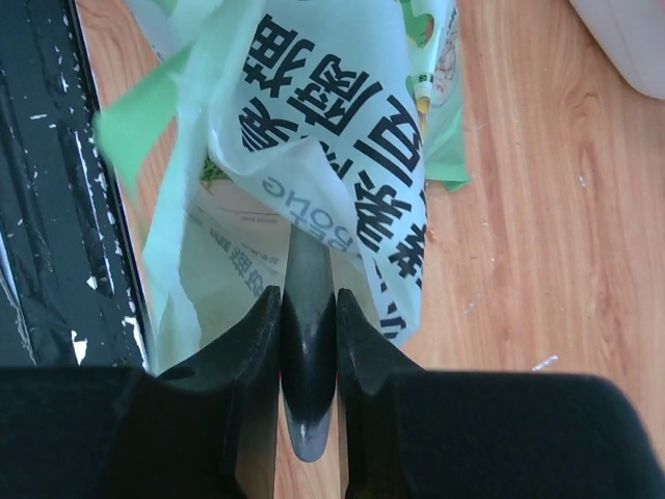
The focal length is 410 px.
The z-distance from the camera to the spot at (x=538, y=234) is 0.330 m.
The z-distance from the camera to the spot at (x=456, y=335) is 0.318 m.
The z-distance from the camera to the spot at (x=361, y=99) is 0.150 m.
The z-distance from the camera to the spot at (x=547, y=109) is 0.324 m.
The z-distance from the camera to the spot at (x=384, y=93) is 0.149 m.
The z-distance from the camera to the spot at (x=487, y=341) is 0.325 m.
